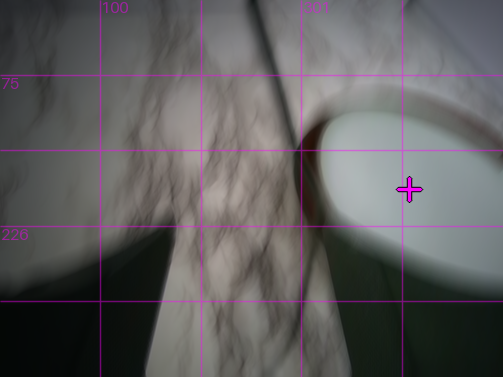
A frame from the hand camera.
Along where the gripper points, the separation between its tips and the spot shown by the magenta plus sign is 7 cm.
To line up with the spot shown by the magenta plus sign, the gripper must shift right.
